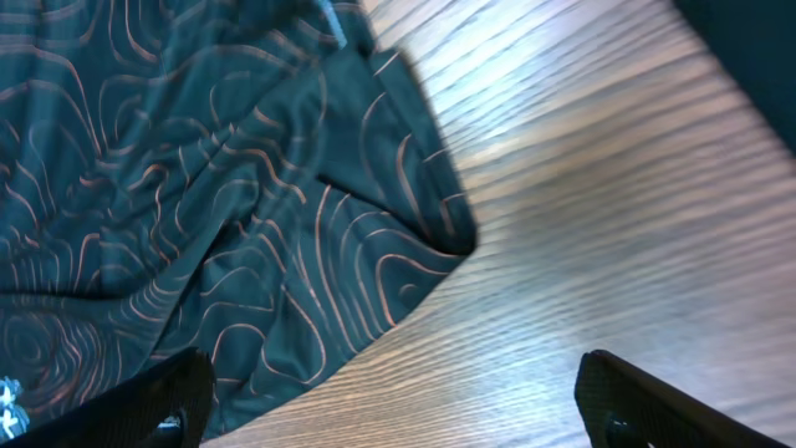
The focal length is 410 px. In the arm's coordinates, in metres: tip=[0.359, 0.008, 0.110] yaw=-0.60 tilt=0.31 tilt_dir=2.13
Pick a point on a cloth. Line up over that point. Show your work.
Cloth: at (236, 222)
Spot straight below the gripper: (463, 223)
Gap right in the image ≈ -0.138 m
Gap up in the image ≈ -0.012 m
Image right, in the arm's axes = (cos(yaw), sin(yaw)) = (cos(-0.60), sin(-0.60)) = (0.825, -0.565)
Image up, in the arm's axes = (-sin(yaw), cos(yaw)) = (0.565, 0.825)
Move = gap right × image right + gap up × image up = -0.138 × (0.825, -0.565) + (-0.012) × (0.565, 0.825) = (-0.121, 0.068) m
New position = tip + move = (0.359, 0.008) + (-0.121, 0.068) = (0.238, 0.076) m
Length of the move = √((-0.121)² + 0.068²) = 0.139 m
Lined up before moving (within 0.02 m)? 0.139 ≥ 0.02, so no
